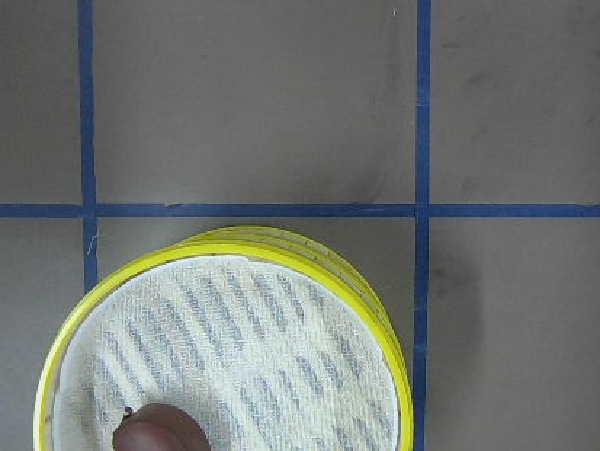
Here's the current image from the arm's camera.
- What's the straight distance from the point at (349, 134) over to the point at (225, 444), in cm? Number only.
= 23.1
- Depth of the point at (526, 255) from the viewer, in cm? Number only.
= 49.1
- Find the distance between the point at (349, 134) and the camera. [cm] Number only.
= 49.4
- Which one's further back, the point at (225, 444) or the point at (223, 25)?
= point at (223, 25)
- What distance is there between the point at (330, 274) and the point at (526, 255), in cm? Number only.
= 18.5
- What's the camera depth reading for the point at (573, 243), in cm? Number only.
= 48.8
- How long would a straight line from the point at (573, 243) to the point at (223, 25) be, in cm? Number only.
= 30.4
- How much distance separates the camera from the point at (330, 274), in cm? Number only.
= 38.6
